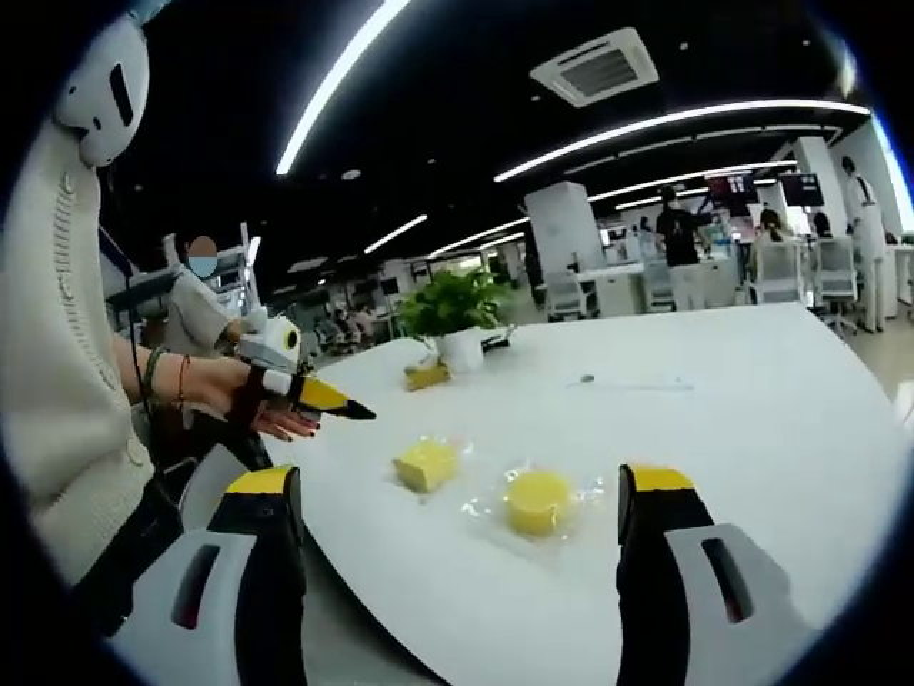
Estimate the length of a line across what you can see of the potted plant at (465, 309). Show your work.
True size ≈ 26.4 cm
Opposite edges: (434, 341), (493, 282)
Apparent size = √((493 - 434)² + (341 - 282)²) = 83 px
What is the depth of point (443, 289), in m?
0.911
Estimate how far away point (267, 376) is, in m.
0.269
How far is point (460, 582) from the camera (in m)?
0.231
